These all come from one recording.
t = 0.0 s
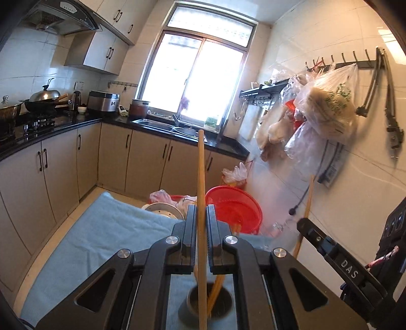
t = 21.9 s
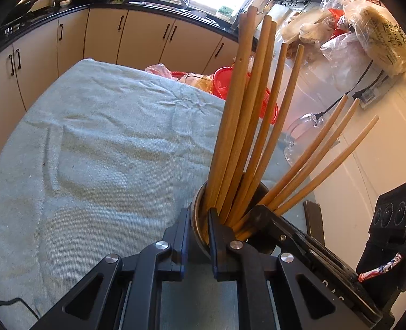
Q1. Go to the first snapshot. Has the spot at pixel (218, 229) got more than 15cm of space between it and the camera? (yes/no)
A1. No

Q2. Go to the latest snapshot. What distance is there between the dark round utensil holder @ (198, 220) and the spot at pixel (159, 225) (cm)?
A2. 9.0cm

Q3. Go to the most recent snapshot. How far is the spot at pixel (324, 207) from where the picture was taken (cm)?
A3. 43.6cm

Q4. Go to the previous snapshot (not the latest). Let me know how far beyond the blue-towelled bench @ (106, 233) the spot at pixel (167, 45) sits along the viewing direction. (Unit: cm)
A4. 115.2cm

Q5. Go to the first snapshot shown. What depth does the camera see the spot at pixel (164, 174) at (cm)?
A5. 142.8cm

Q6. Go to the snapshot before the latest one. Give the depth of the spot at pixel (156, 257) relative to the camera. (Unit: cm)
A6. 6.3cm

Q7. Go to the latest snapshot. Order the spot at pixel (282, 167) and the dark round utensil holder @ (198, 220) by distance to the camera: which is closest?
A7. The dark round utensil holder @ (198, 220)

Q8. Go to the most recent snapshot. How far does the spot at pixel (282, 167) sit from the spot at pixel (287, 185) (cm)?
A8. 27.2cm

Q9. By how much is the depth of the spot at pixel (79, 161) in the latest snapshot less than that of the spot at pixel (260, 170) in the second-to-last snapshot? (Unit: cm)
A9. 90.4cm

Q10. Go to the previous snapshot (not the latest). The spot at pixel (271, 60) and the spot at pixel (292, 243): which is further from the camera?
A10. The spot at pixel (271, 60)

